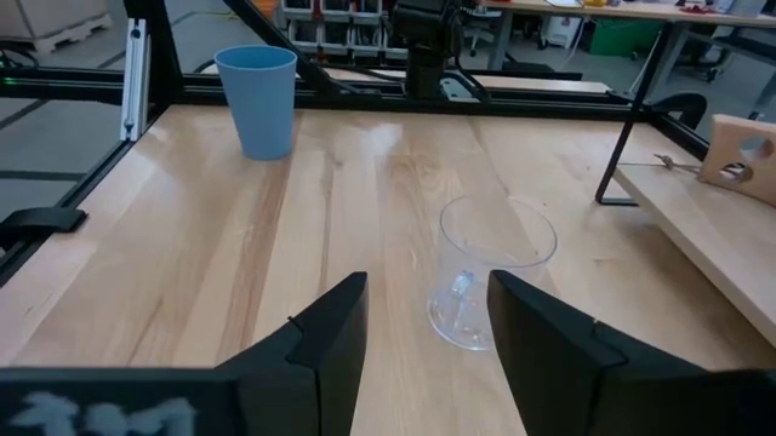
the wooden board at (746, 154) ahead of fingertips along the gripper's pointing direction: 26 centimetres
sideways move to the wooden board at (746, 154): 31 centimetres right
